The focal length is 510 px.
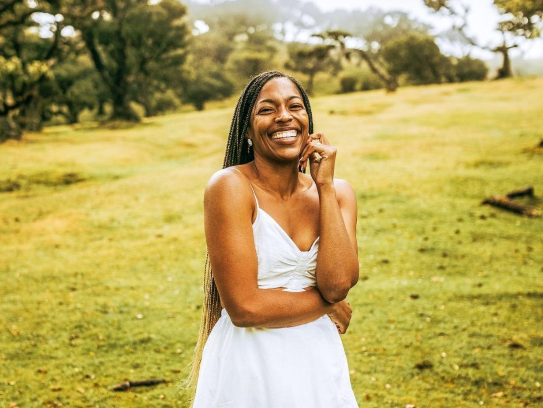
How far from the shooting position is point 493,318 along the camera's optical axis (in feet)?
21.2

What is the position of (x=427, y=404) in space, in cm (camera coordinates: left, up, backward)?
(-144, -185, -475)

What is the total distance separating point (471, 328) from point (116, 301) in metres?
4.85

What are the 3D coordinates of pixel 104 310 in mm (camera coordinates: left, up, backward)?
(2329, -1483, -7172)

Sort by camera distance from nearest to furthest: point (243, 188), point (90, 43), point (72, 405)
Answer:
point (243, 188), point (72, 405), point (90, 43)

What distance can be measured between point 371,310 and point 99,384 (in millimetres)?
3590

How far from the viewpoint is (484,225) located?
10.2 metres

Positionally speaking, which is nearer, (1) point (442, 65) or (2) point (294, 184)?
(2) point (294, 184)

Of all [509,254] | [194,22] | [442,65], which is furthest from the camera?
[194,22]

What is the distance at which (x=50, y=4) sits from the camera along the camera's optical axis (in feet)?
78.5

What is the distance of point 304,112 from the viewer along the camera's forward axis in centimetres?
256

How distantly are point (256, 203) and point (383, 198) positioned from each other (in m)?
10.3

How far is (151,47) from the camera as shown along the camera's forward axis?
117 ft

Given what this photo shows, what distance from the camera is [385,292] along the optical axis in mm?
7578

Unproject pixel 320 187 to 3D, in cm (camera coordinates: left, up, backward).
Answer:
(-24, 8, -248)

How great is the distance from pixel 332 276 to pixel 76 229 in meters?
9.99

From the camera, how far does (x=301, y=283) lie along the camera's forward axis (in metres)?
2.41

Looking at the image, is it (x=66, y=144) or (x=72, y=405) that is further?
(x=66, y=144)

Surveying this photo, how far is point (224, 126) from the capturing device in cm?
2656

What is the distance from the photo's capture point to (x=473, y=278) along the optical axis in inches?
310

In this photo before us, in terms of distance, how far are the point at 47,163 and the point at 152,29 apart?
18440 mm

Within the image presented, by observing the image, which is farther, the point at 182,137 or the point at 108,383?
the point at 182,137

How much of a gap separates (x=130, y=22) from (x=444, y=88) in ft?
67.5
